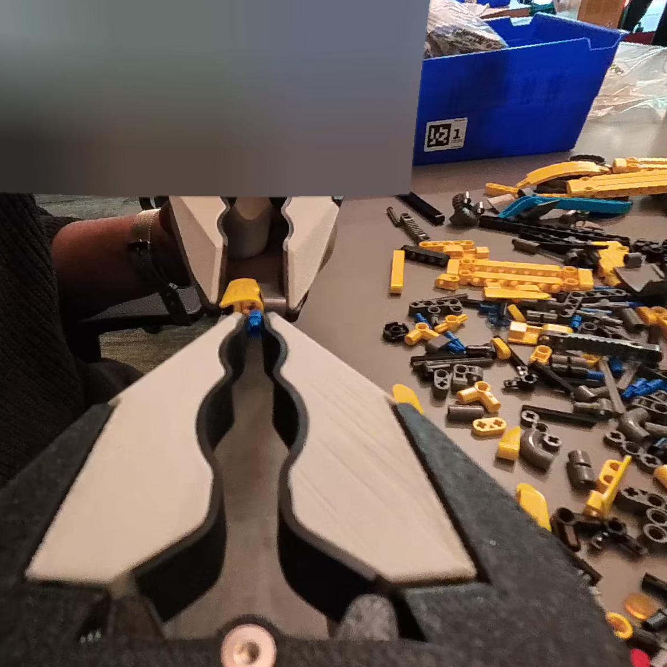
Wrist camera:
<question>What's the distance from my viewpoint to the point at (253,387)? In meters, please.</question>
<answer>The depth is 0.266 m.</answer>
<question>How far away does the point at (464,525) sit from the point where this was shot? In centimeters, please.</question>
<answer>It's 7.4 cm away.</answer>
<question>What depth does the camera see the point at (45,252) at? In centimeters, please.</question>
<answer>I'd estimate 26.6 cm.</answer>
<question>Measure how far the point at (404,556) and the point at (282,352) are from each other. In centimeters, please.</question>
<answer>Best guess: 6.2 cm.</answer>
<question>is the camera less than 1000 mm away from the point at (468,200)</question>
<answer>Yes</answer>
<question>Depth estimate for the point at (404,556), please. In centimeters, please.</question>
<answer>Somewhere near 6.7 cm.</answer>
